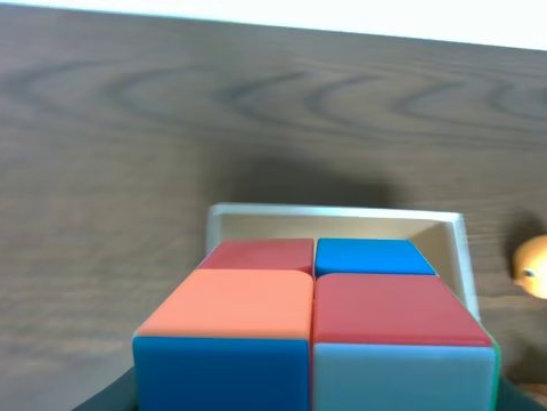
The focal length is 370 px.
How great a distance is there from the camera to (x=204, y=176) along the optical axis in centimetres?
36.8

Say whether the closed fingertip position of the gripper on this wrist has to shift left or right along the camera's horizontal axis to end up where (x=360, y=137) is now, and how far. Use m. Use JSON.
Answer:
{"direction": "right", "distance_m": 0.090}

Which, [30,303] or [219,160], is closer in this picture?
[30,303]

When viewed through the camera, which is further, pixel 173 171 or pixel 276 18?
pixel 276 18

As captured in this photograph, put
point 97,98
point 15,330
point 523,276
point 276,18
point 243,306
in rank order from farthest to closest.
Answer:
point 276,18
point 97,98
point 523,276
point 15,330
point 243,306

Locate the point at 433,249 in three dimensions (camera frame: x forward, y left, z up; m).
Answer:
(0.288, -0.129, -0.035)

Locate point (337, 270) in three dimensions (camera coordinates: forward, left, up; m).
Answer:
(0.076, -0.013, -0.013)

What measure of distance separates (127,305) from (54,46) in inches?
10.77

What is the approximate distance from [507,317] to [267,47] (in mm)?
395

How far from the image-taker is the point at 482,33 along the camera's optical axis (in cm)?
46.6

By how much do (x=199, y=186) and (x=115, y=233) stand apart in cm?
8.5

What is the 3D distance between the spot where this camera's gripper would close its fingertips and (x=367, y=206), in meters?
0.303

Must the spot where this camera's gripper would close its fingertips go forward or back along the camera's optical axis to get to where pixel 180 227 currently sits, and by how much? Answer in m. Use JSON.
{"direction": "forward", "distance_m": 0.253}

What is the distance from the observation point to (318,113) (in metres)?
0.411

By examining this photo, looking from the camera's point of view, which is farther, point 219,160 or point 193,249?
point 219,160

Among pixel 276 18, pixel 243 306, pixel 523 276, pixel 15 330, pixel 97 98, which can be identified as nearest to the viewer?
pixel 243 306

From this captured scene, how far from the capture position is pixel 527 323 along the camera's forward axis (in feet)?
1.180

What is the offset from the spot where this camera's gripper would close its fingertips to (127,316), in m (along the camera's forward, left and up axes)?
(0.224, 0.129, -0.059)

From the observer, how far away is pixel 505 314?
360mm

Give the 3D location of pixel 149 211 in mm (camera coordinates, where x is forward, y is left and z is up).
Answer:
(349, 112, -6)

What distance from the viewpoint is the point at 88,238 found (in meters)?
0.335

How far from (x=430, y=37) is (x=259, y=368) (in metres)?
0.524

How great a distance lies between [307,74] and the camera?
1.397 ft

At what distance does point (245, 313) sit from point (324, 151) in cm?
34.8

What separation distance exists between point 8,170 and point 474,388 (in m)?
0.399

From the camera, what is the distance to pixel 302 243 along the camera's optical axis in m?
0.095

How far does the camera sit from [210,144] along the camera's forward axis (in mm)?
380
